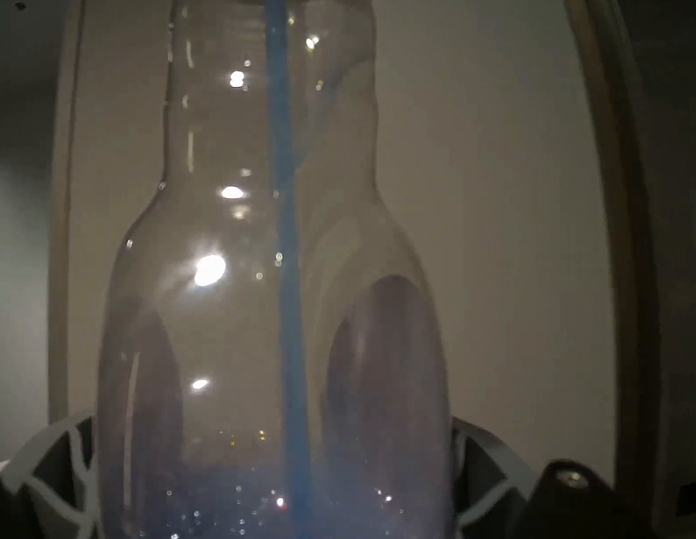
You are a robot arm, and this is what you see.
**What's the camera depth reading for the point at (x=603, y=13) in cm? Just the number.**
41.6

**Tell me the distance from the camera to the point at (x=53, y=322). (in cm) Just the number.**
65.2

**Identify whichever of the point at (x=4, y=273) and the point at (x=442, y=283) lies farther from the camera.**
point at (x=4, y=273)

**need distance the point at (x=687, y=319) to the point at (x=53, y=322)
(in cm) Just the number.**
85.1

